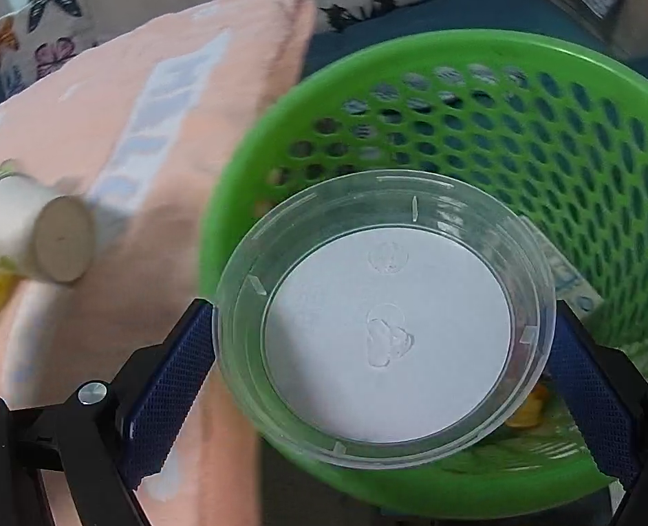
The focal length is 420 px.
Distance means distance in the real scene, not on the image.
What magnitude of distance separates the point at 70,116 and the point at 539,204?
500mm

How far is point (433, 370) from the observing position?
0.373ft

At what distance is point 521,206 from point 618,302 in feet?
0.40

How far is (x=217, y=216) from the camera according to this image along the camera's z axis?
8.15 inches

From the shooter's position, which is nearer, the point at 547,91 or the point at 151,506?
the point at 151,506

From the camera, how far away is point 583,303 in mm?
271

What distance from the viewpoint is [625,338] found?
0.22m

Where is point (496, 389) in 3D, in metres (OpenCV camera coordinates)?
(0.045, 0.036, 0.106)

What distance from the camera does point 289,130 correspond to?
0.787ft

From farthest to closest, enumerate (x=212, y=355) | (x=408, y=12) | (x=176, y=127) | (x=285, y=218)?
(x=408, y=12), (x=176, y=127), (x=285, y=218), (x=212, y=355)

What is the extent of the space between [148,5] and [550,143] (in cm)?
118.3

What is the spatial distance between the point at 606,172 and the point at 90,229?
341mm

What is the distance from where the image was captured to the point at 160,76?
0.38m

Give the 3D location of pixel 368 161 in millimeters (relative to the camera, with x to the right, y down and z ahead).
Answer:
(31, -72, 293)

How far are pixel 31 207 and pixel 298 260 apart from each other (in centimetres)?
18.3

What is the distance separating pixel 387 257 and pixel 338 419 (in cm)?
5.3

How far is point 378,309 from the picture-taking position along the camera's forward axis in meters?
0.13

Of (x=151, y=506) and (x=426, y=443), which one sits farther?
(x=151, y=506)

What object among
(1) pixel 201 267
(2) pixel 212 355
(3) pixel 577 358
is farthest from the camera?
(1) pixel 201 267

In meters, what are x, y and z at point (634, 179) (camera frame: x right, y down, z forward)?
(0.194, -0.045, 0.210)

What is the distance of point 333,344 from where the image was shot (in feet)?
0.41

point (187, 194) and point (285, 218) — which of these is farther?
point (187, 194)

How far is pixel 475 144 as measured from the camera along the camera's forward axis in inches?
11.73
